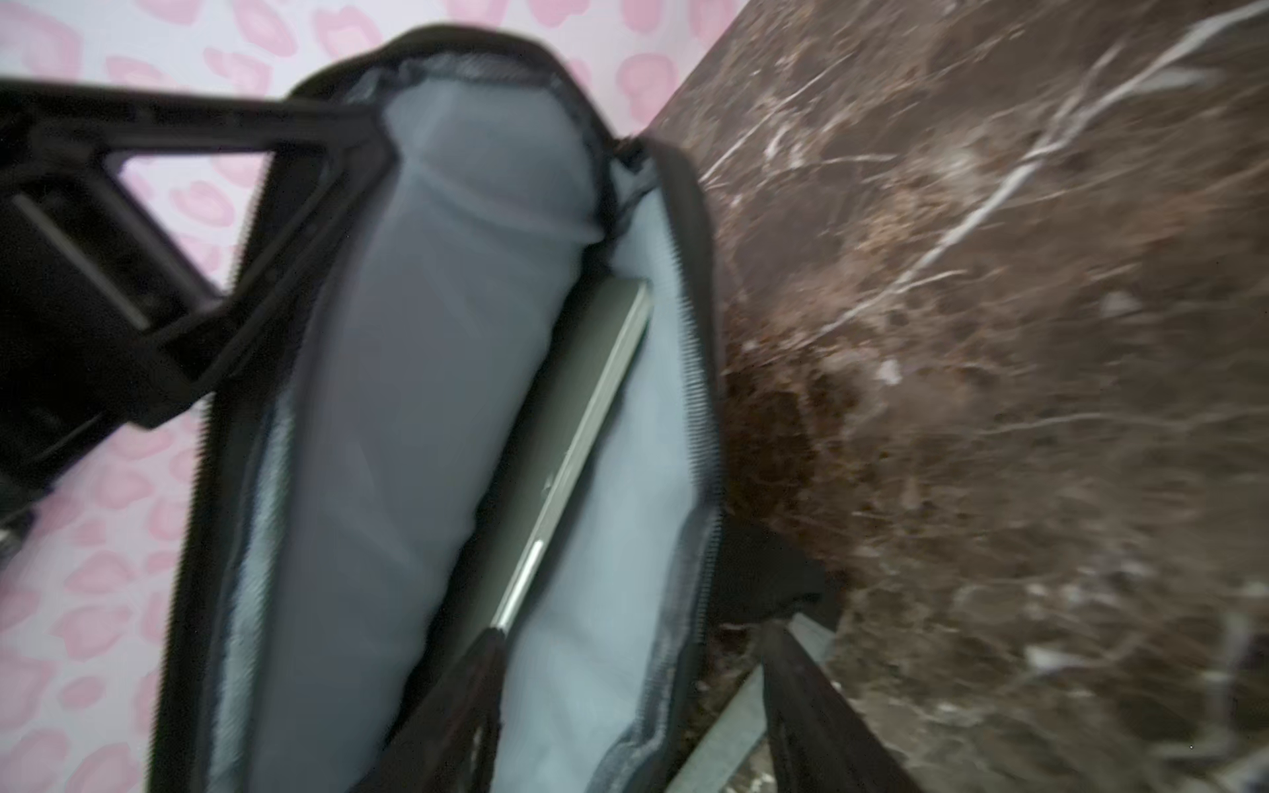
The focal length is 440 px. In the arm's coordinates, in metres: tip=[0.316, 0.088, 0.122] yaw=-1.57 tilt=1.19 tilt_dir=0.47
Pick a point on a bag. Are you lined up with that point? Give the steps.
Bag: pixel (456, 188)
Going straight down, the gripper lands at: (871, 659)
Error right in the image ~ -0.022 m
Error up in the image ~ 0.115 m
Image right, in the arm's axes = (cos(yaw), sin(yaw)) = (cos(-1.57), sin(-1.57)) = (0.001, -1.000)
Image up, in the arm's axes = (-sin(yaw), cos(yaw)) = (1.000, 0.001)
Move = error right * image right + error up * image up = -0.022 * (0.001, -1.000) + 0.115 * (1.000, 0.001) = (0.115, 0.022) m
Goal = tip + move = (0.316, 0.088) + (0.115, 0.022) = (0.431, 0.110) m
Length of the move = sqrt(0.115**2 + 0.022**2) = 0.117 m
Lined up (within 0.02 m)? 0.117 >= 0.02, so no
